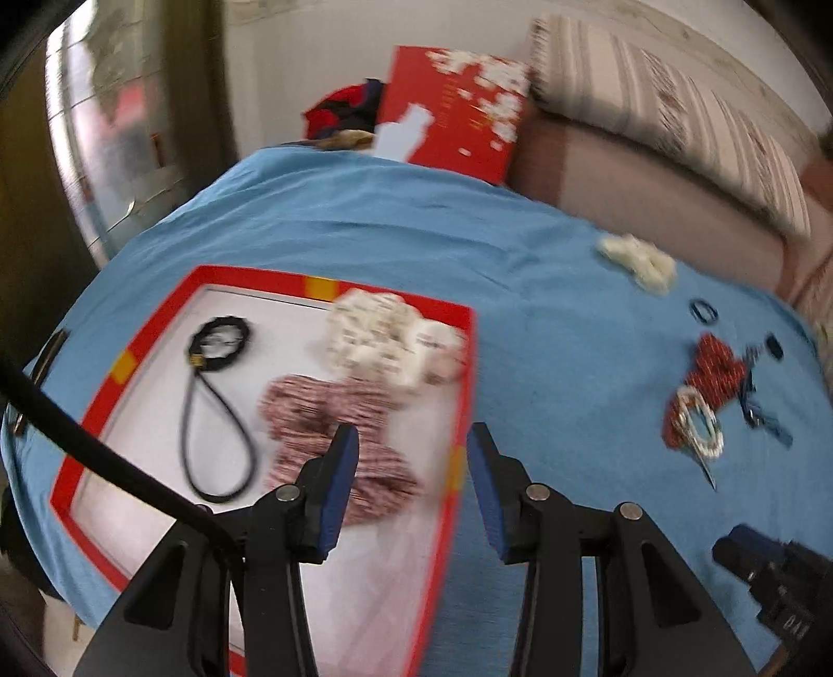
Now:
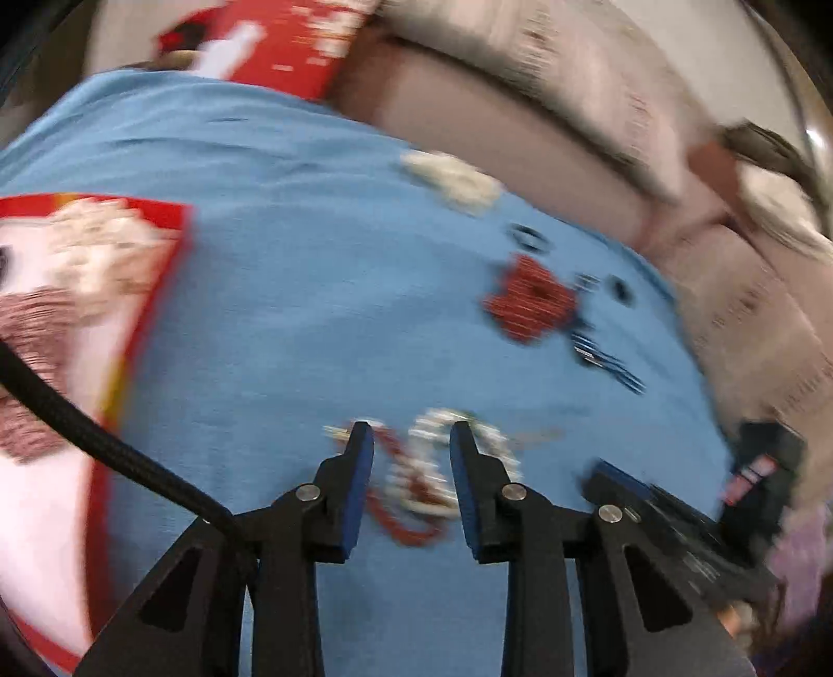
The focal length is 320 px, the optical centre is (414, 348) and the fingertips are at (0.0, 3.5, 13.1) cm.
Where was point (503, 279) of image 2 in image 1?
[696, 359]
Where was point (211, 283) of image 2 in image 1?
[505, 380]
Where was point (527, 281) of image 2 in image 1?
[715, 360]
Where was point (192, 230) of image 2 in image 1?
[477, 331]
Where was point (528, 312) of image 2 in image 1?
[717, 387]
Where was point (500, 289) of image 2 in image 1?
[695, 368]
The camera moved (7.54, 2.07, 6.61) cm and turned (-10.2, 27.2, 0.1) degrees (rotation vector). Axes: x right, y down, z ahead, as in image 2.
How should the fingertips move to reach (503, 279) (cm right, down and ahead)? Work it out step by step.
In image 1: (696, 359)
Lens distortion: too large to triangulate
Depth by eye ≈ 26.9 cm
Right of the camera ≈ 7.8 cm
Down from the camera ≈ -6.1 cm
Offset = (right, down, depth) − fingertips = (7.8, -6.1, 26.9) − (0.0, 3.5, 13.1) = (7.8, -9.6, 13.8) cm
Would the fingertips close on that exact spot? no
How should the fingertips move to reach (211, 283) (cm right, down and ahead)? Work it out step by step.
In image 1: (505, 380)
Lens distortion: too large to triangulate
Depth by eye ≈ 16.3 cm
Right of the camera ≈ -12.3 cm
Down from the camera ≈ -4.0 cm
Offset = (right, down, depth) − fingertips = (-12.3, -4.0, 16.3) − (0.0, 3.5, 13.1) = (-12.3, -7.5, 3.2) cm
Would the fingertips close on that exact spot? no
